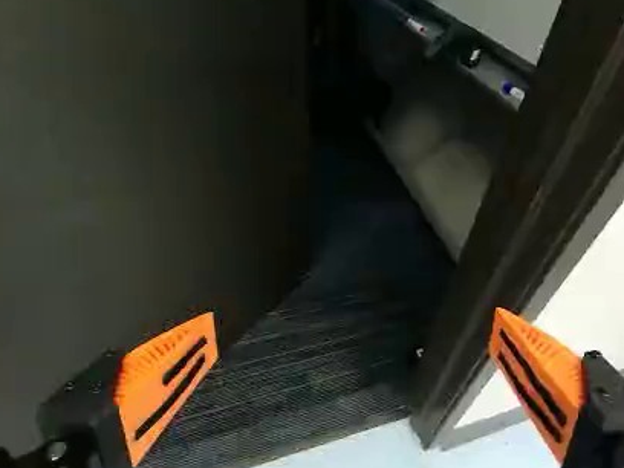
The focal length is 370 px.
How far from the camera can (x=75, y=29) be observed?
1.414ft

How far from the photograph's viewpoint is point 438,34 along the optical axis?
989 mm

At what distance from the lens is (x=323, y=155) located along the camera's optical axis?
176.1 centimetres

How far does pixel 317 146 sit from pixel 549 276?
5.000 ft

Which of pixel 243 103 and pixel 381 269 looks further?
pixel 381 269

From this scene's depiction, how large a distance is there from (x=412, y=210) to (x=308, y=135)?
0.735m

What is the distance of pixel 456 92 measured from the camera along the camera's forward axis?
1.183 meters

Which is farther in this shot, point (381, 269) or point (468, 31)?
point (381, 269)

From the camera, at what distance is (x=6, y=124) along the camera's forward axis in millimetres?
429

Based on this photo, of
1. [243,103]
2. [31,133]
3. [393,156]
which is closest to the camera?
[31,133]

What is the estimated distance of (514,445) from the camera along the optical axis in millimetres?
818

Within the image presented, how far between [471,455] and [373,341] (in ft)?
1.216

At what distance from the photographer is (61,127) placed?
470mm

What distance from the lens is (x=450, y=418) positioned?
2.277 ft

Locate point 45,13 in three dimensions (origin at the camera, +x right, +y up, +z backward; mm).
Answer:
(-278, 232, -405)

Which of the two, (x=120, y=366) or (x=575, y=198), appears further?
(x=575, y=198)

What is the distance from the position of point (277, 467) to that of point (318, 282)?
551 mm

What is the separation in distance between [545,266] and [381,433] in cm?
65.6

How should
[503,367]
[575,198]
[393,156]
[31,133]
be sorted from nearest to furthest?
[503,367] < [575,198] < [31,133] < [393,156]

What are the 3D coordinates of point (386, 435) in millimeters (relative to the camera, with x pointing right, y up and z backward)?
(179, -485, -859)

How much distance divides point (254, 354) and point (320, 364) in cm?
18.7

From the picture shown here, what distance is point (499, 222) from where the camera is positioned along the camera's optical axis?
17.13 inches

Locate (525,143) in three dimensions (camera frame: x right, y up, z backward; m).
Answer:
(0.228, 0.098, -0.371)
